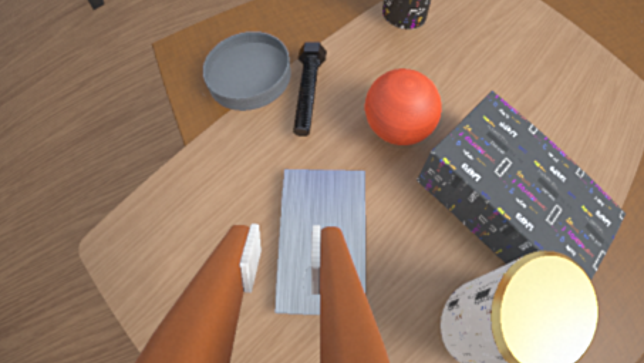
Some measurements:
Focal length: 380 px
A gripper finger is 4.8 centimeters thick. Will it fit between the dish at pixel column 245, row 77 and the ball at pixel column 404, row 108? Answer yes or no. yes
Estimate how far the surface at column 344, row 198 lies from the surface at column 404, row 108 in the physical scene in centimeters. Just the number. 8.7
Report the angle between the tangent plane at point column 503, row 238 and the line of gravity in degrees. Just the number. 0
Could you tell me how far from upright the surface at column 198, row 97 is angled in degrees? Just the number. 90
